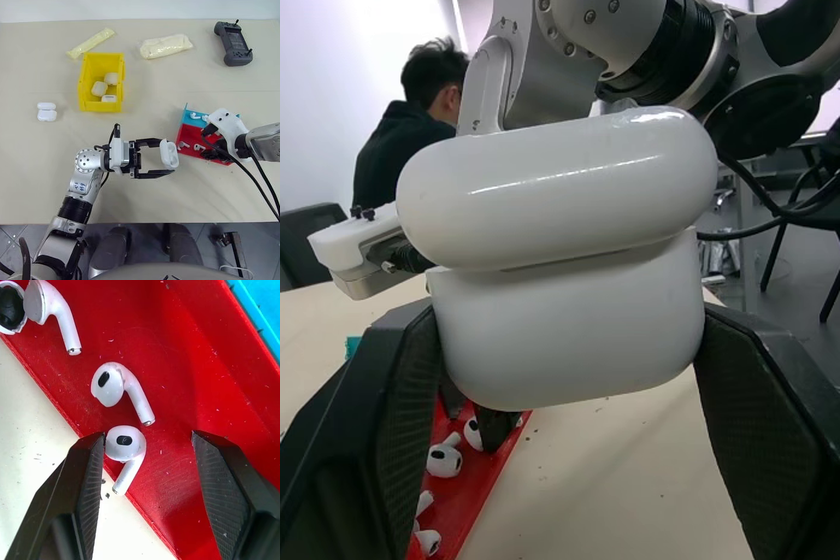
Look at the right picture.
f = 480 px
Figure out whether the case @ (561, 271) or point (494, 475) is nearer the camera. Use a full sentence.
Of the case @ (561, 271) and point (494, 475), the one nearer the lens is the case @ (561, 271).
Camera distance of point (765, 66) (centimetres)? Tell me briefly.
The camera depth at point (765, 66) is 26.2 cm.
Need depth of point (463, 283) from the camera. [centimetres] Tell me briefly.
Looking through the camera, point (463, 283) is about 8.4 cm away.
Point (765, 66) and the case @ (561, 271): distance (centimetres)? Use a full sentence.
The estimated distance from the case @ (561, 271) to point (765, 66) is 23.9 cm.
what depth is point (415, 183) at
[centimetres] Use a full sentence.
Relative to the camera, point (415, 183) sits at a depth of 7.8 cm.
